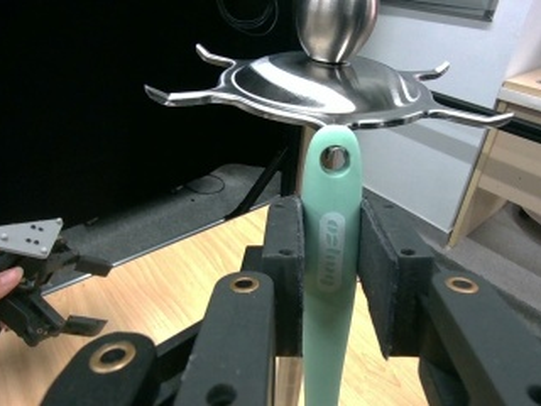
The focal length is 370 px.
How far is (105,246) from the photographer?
60.10 inches

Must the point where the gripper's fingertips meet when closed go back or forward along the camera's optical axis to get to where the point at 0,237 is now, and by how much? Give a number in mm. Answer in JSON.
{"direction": "forward", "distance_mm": 258}

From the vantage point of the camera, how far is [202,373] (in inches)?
1.98

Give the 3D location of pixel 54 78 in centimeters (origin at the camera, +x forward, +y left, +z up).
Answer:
(124.8, 70.1, 40.6)

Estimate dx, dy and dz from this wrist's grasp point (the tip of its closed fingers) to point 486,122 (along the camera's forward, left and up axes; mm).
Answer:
(22, -64, 37)

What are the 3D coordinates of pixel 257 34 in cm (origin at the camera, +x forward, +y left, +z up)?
(157.4, 5.2, 71.9)

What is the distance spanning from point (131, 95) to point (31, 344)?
121.8 cm

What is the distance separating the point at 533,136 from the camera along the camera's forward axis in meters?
0.90

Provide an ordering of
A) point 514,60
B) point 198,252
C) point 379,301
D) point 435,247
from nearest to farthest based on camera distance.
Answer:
point 379,301 < point 198,252 < point 514,60 < point 435,247

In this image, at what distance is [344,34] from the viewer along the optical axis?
0.13m

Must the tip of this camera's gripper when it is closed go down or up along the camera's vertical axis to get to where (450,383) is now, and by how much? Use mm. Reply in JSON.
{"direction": "down", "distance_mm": 26}

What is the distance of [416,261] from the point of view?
72 mm

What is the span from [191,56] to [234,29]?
0.22 meters

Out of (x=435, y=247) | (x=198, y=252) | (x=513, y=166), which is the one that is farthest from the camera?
(x=435, y=247)

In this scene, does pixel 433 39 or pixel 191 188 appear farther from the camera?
pixel 191 188

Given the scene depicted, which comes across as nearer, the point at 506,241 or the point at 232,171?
the point at 506,241

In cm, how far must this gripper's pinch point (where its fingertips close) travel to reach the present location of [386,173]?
170.1

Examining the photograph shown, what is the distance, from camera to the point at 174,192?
6.155 feet

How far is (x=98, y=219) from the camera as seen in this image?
5.482 feet

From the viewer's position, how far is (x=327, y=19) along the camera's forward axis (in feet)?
0.41

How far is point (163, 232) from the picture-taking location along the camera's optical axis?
161.6 centimetres

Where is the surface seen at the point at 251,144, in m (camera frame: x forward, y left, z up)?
(1.936, 0.098, 0.304)

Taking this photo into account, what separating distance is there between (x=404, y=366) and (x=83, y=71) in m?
1.32

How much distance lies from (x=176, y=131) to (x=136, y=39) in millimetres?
404

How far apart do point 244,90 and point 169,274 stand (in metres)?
0.51

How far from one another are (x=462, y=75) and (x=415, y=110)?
55.25 inches

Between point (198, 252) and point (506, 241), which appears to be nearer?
point (198, 252)
